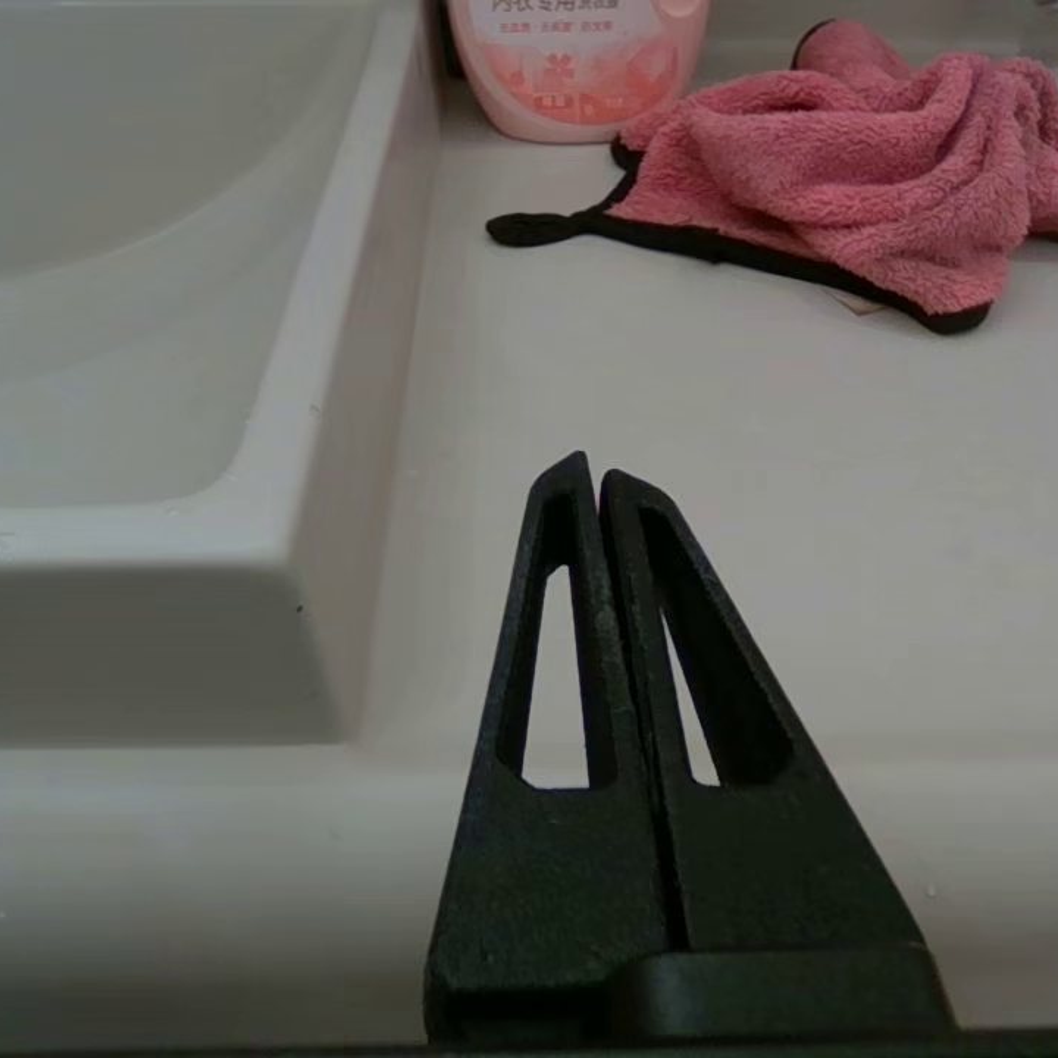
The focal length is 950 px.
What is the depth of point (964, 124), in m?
0.300
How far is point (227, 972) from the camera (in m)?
0.175
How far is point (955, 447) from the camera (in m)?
0.264
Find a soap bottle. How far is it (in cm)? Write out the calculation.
Position in the image: (576, 60)
Endpoints: (463, 72), (695, 72)
Span in the image = 695 − 463 = 232 px
Real span ≈ 9.7 cm
Distance from the camera = focal length × real span ÷ span in the image = 950 × 9.7 ÷ 232 = 39.7 cm
